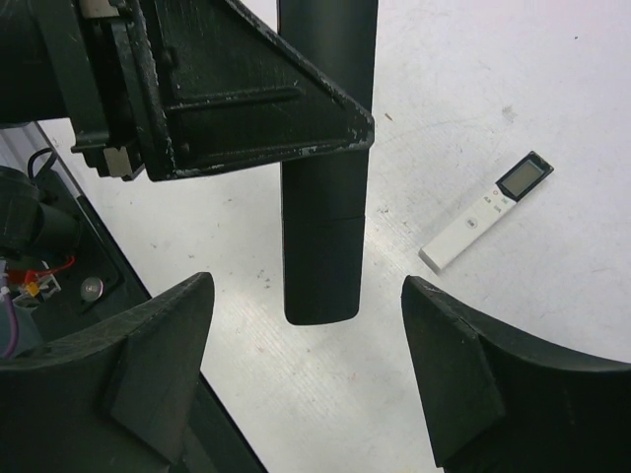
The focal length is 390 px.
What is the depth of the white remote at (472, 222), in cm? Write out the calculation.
Physical span: about 15.3 cm
Opposite edges: (427, 263), (543, 160)
Span in pixels = sqrt((543 - 427)^2 + (263 - 160)^2) = 155 px
Depth = focal length * physical span / span in pixels = 390 * 15.3 / 155 = 38.5 cm
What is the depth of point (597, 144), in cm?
39.7
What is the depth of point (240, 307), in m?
0.429
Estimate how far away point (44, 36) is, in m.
0.106
